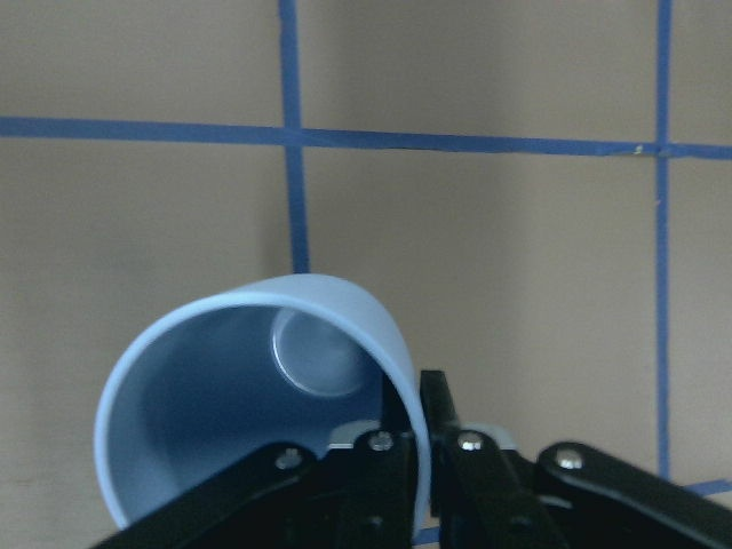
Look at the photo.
[request] camera to the surface at <673, 122> distance pls
(in m) A rough figure will do. Digits only.
[reply] 0.36
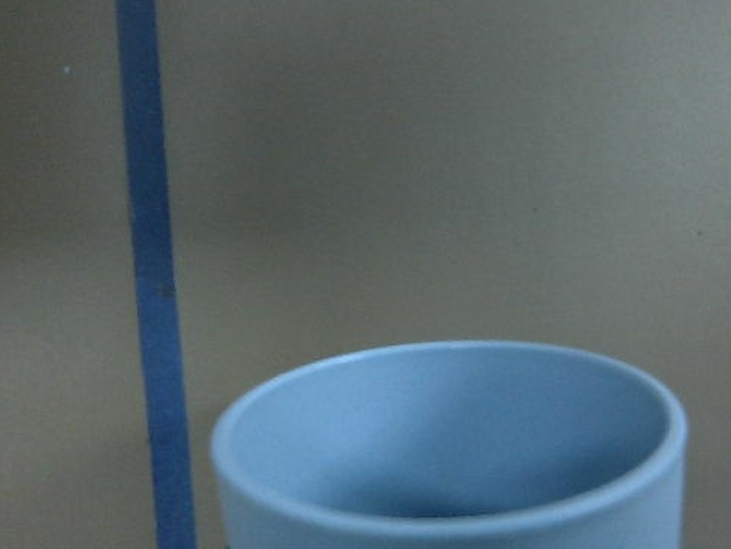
[request] camera to the surface at <595, 53> distance pls
(in m) A rough figure will do. Digits only.
[reply] 0.21
